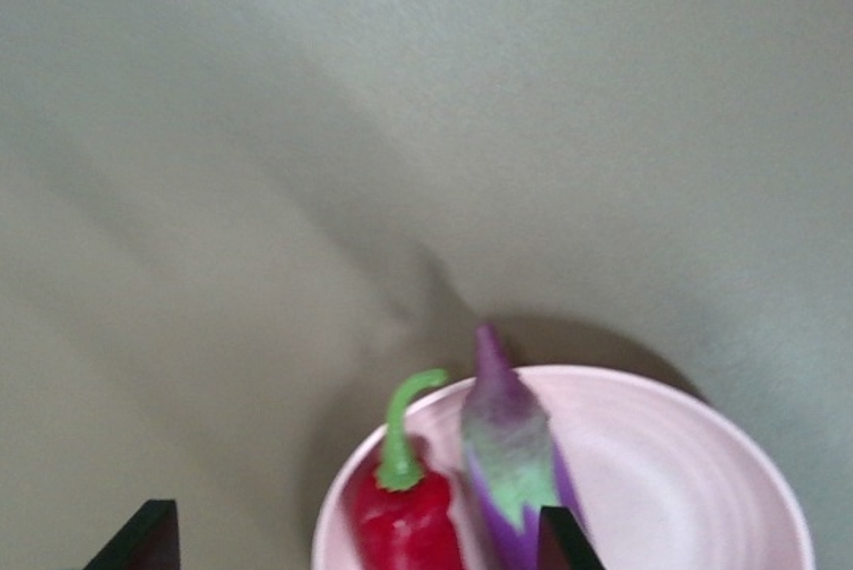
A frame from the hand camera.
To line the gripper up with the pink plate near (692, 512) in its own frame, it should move 0.134 metres right and 0.030 metres down.
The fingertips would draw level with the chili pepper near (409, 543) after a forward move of 0.071 metres.
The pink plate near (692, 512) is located 0.163 metres from the end effector's fingertips.
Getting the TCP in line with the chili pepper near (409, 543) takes 0.015 metres right and 0.036 metres down.
